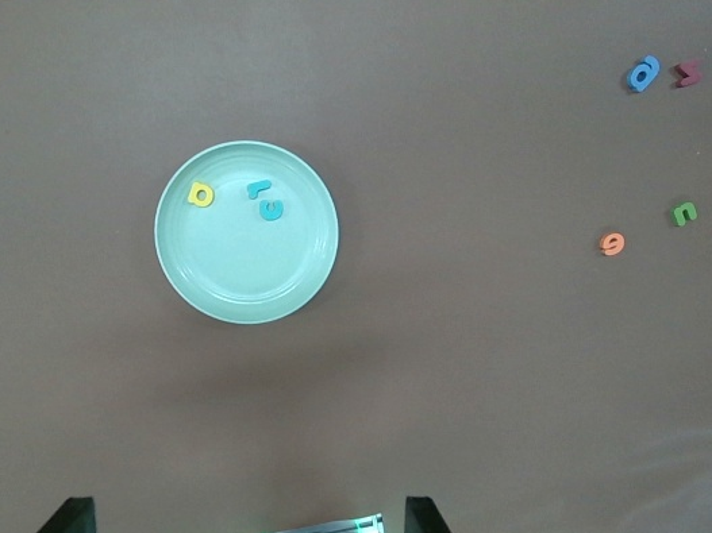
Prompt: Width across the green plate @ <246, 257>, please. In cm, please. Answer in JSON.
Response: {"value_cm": 19.6}

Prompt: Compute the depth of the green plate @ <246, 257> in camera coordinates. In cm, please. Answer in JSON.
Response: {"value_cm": 59.2}

